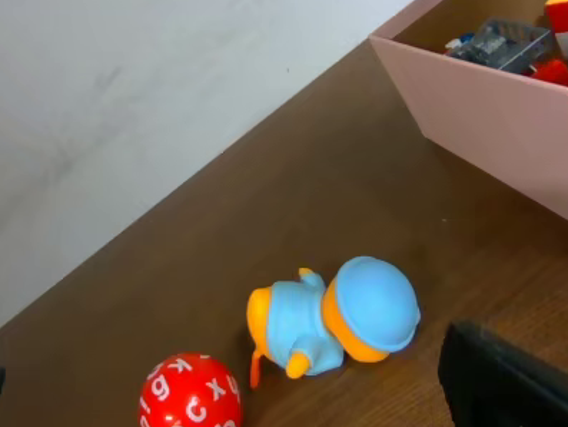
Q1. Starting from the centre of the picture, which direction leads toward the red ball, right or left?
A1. left

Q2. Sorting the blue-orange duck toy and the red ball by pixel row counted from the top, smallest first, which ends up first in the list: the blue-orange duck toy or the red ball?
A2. the blue-orange duck toy

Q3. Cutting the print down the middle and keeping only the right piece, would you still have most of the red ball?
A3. no

